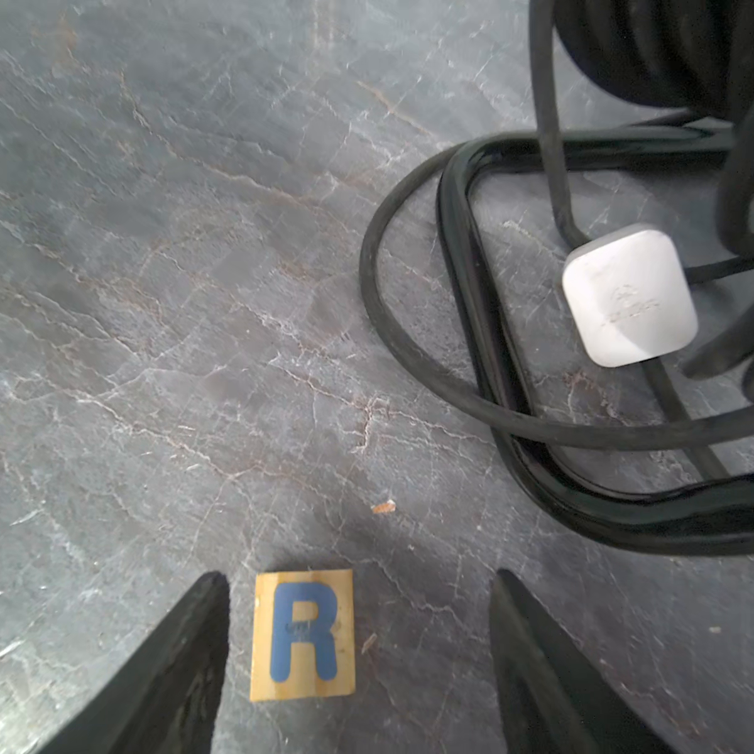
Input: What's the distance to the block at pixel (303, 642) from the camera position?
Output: Approximately 4.8 in.
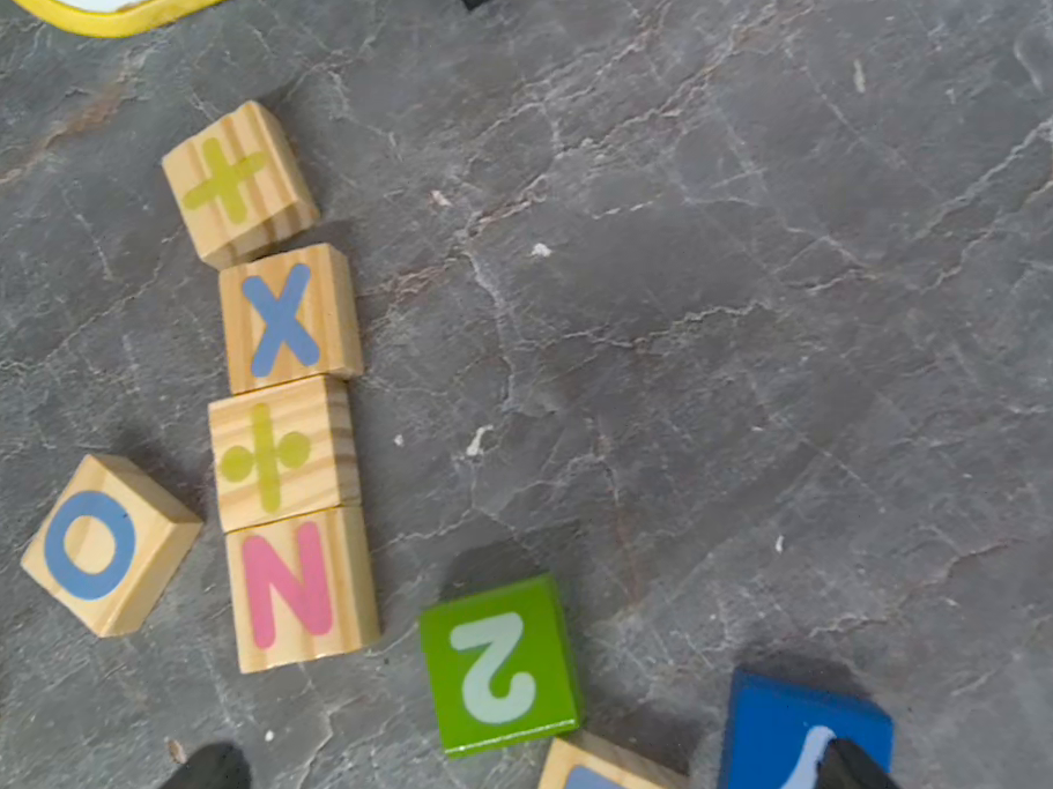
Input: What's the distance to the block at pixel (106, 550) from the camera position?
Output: Approximately 7.4 in.
